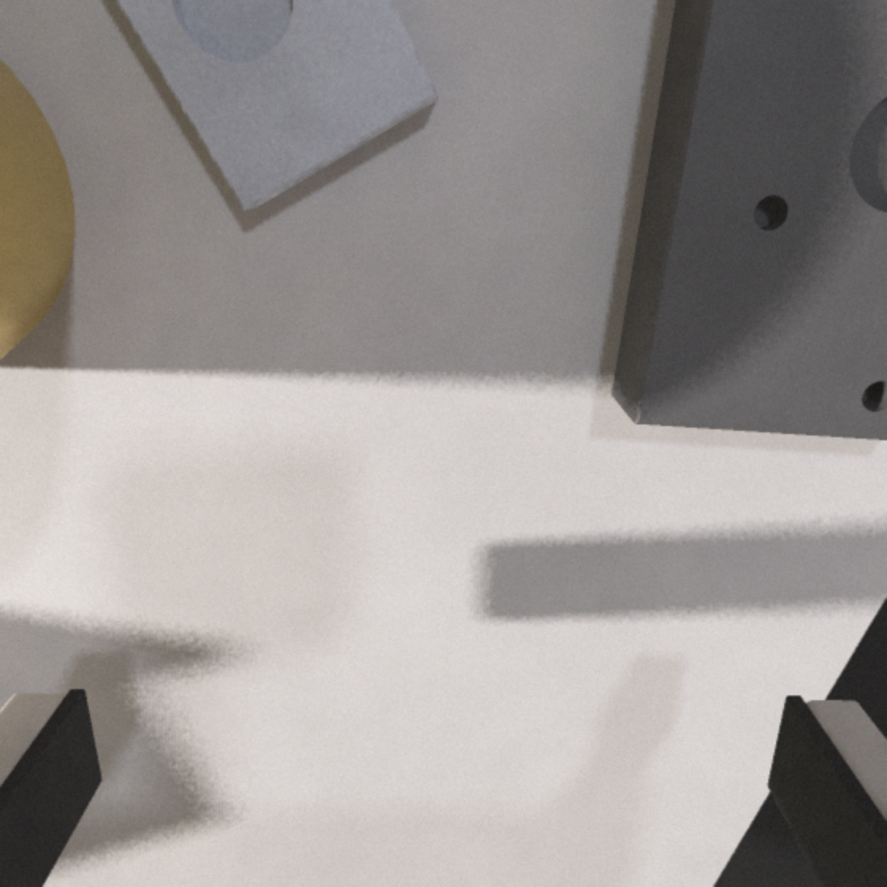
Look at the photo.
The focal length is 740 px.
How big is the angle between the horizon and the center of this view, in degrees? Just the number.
69
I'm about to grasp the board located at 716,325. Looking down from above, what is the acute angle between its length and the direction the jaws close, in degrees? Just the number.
86
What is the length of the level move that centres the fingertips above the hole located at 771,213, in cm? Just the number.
9
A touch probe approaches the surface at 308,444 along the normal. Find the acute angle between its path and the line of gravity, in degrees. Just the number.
0
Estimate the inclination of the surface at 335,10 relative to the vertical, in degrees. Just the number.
90
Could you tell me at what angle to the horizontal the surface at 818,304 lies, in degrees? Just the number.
0
